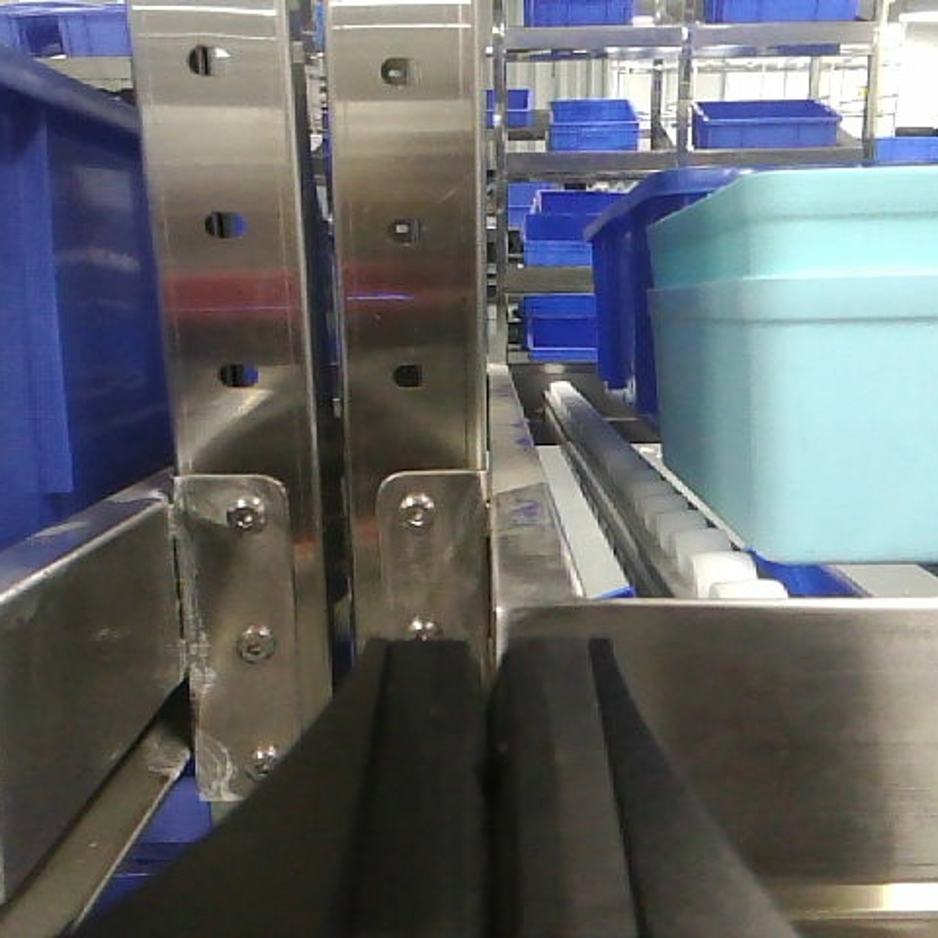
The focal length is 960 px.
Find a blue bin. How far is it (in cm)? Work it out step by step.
Position in the image: (894, 352)
Edge pixels: (881, 169), (886, 560)
Span in pixels = sqrt((886 - 881)^2 + (560 - 169)^2) = 391 px
True span ≈ 13.4 cm
Distance = focal length * true span / span in pixels = 960 * 13.4 / 391 = 32.9 cm
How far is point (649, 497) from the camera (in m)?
0.47
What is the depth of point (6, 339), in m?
0.34
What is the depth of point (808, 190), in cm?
32.2
